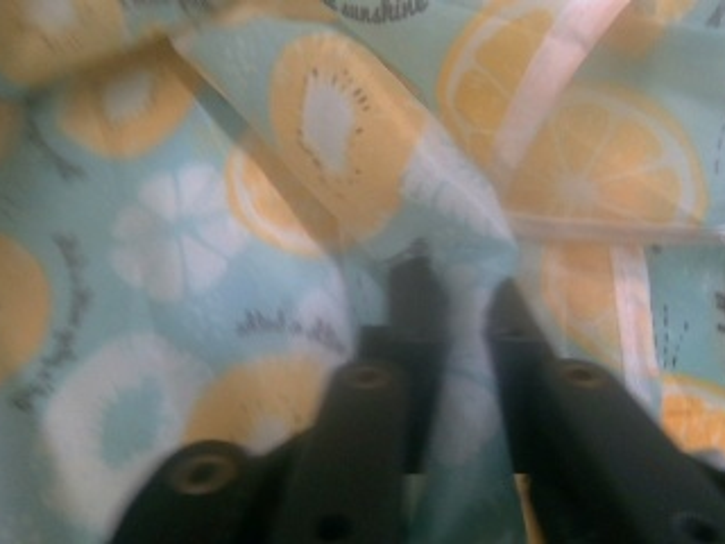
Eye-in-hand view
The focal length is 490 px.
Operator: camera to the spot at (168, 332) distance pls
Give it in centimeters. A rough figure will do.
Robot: 11 cm.
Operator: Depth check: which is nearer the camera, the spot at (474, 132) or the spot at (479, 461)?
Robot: The spot at (479, 461).
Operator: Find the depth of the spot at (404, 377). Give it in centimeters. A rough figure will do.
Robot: 7 cm.
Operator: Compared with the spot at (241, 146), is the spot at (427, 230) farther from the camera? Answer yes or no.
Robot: No.
